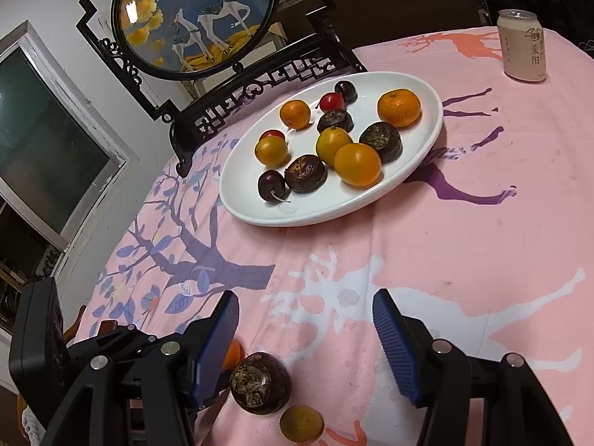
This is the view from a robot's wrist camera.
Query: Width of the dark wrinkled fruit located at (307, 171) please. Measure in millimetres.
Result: Measured across, the dark wrinkled fruit located at (307, 171) comes to 38 mm.
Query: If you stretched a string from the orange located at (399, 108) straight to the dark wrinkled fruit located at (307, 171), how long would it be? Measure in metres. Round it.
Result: The orange located at (399, 108) and the dark wrinkled fruit located at (307, 171) are 0.11 m apart.
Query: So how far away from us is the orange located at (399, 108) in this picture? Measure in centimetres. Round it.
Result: In camera coordinates, the orange located at (399, 108) has a depth of 23 cm.
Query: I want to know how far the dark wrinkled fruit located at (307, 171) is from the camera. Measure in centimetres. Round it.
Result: From where the picture was taken, the dark wrinkled fruit located at (307, 171) is about 24 cm away.
